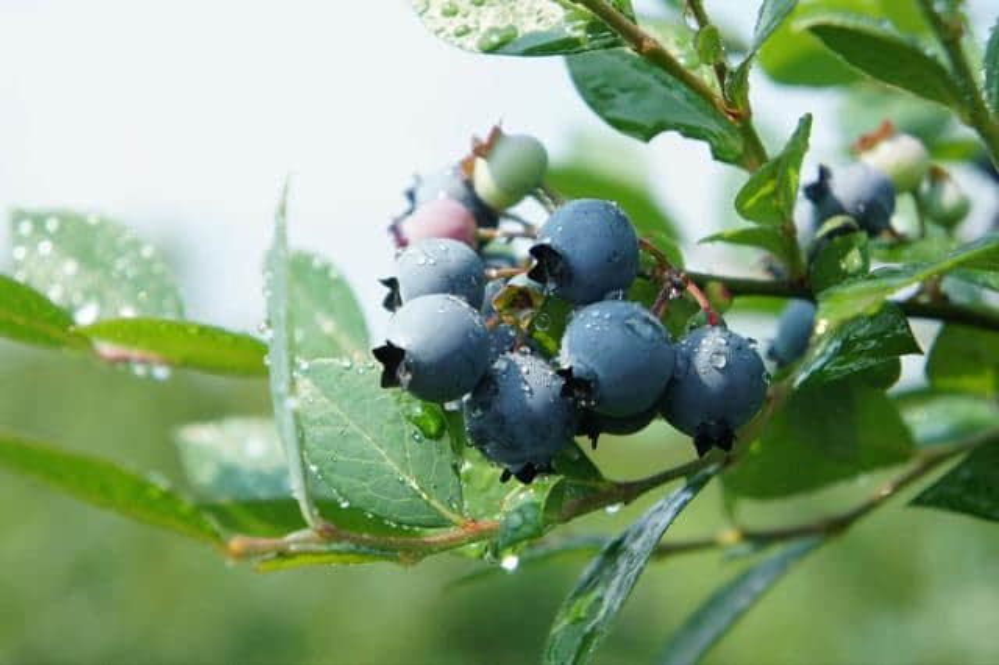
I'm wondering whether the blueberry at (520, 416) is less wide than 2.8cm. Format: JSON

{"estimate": true}

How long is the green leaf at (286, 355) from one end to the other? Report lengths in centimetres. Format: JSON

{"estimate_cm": 3.9}

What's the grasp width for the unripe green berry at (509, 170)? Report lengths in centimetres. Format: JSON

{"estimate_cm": 0.9}

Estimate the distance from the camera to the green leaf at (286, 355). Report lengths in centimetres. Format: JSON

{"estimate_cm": 20.4}

